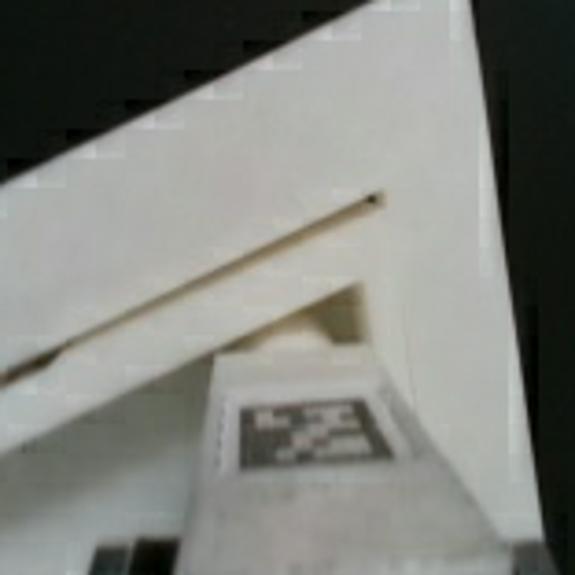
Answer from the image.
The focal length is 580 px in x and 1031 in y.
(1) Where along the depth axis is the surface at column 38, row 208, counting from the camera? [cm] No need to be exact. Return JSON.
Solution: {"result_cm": 11}
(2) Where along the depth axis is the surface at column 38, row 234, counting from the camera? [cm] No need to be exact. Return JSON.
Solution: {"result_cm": 11}
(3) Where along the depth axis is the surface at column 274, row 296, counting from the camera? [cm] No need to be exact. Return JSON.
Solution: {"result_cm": 11}
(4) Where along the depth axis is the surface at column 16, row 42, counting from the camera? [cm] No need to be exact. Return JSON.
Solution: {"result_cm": 14}
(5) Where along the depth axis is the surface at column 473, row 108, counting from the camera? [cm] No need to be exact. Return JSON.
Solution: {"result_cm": 11}
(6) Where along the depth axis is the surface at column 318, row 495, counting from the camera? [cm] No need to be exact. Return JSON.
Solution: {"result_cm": 7}
